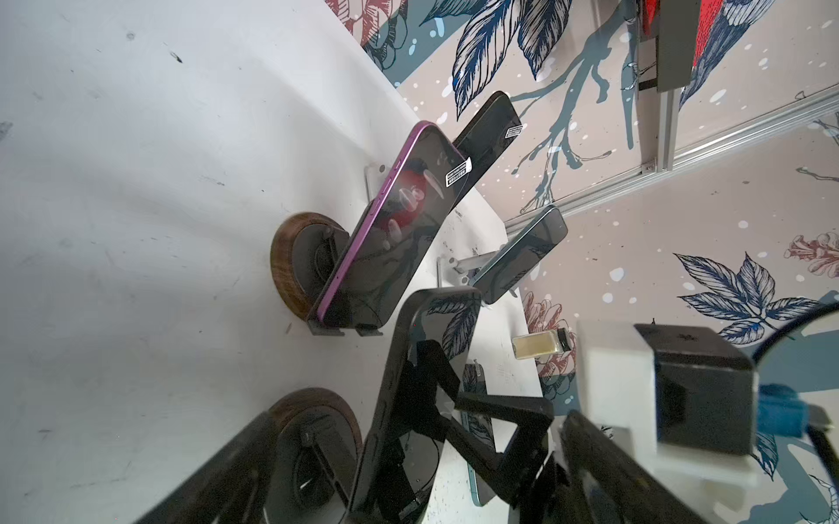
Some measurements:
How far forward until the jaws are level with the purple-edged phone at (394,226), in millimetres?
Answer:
126 millimetres
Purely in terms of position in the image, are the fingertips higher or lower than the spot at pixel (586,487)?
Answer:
higher
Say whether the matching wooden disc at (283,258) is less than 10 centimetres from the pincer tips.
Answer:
no
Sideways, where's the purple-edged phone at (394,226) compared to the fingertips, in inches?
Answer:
0.6 inches left
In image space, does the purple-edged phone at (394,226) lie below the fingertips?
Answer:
no
